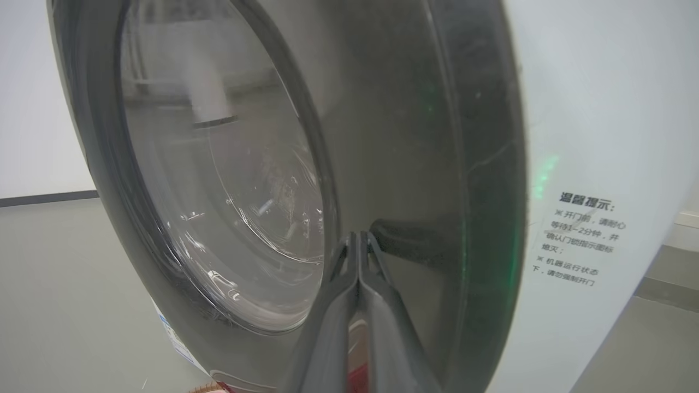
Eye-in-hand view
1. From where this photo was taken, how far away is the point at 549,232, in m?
Approx. 0.151 m.
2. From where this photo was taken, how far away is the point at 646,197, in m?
Approx. 0.114 m.
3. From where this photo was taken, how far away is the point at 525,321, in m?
Approx. 0.170 m.
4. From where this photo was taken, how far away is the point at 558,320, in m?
Approx. 0.157 m.
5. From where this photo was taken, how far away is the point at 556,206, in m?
Approx. 0.142 m.
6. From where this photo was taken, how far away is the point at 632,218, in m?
Approx. 0.118 m.
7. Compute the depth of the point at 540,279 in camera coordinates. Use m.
Approx. 0.160 m.
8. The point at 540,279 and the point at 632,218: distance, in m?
Approx. 0.058 m.
